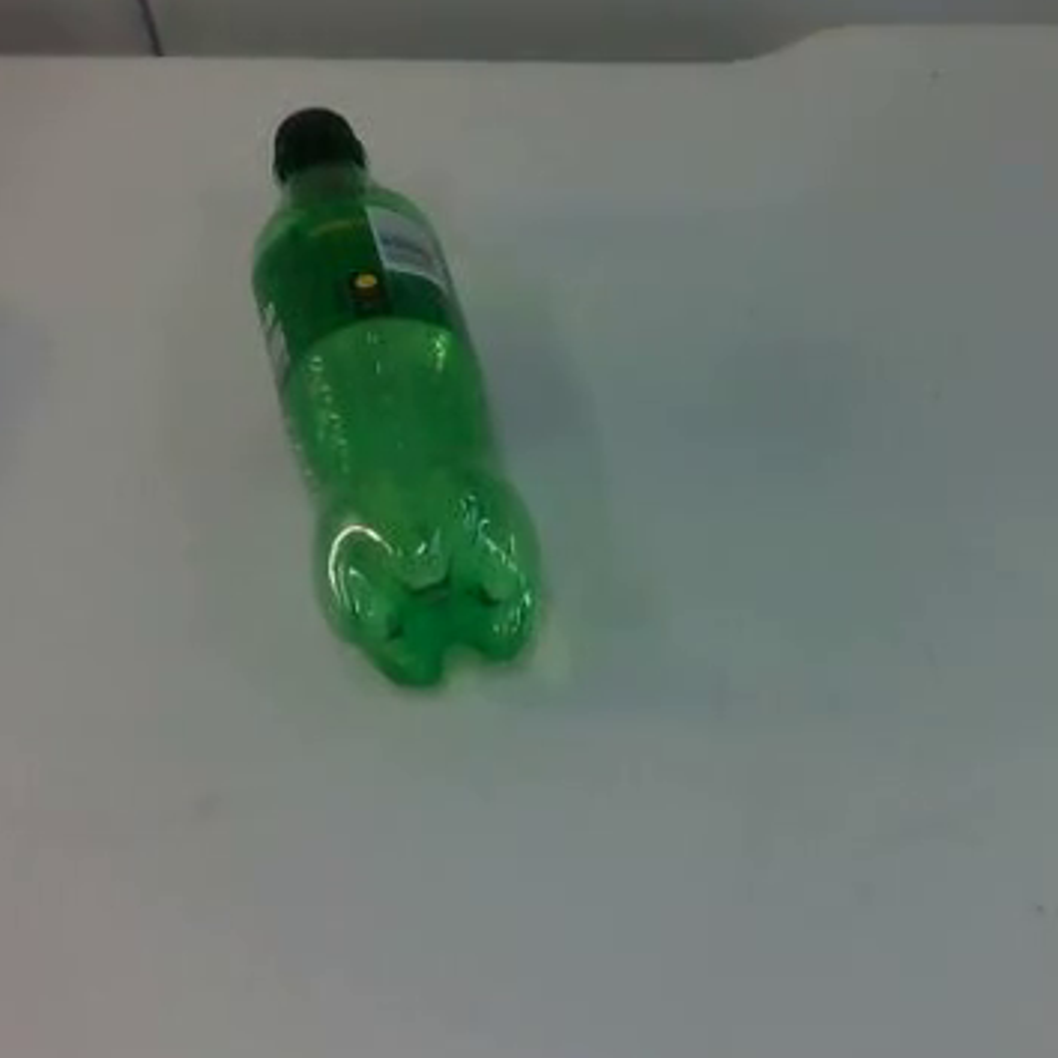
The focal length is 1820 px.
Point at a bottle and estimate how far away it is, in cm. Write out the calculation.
Location: (425, 539)
Endpoints: (287, 421), (475, 363)
Apparent size = √((475 − 287)² + (421 − 363)²) = 197 px
Physical size ≈ 5.6 cm
Distance from the camera = focal length × physical size / apparent size = 1820 × 5.6 / 197 = 51.7 cm
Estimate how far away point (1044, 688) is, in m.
0.508
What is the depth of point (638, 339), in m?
0.613
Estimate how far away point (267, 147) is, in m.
0.692
